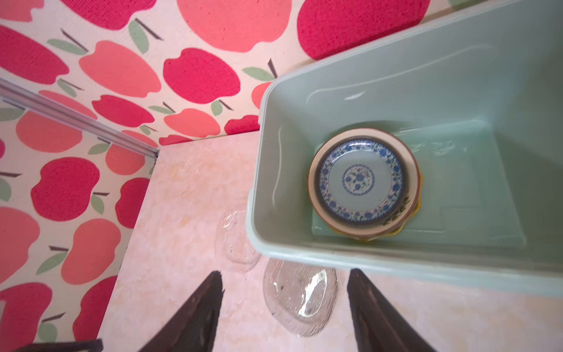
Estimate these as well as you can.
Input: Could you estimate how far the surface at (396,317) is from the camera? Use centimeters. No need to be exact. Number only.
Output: 6
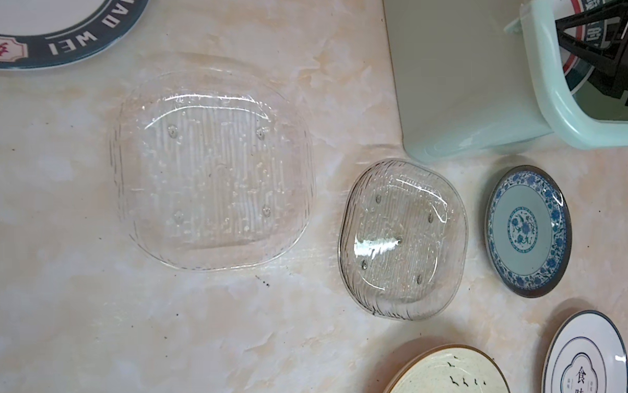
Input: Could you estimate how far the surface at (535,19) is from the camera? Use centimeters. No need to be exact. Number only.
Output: 18
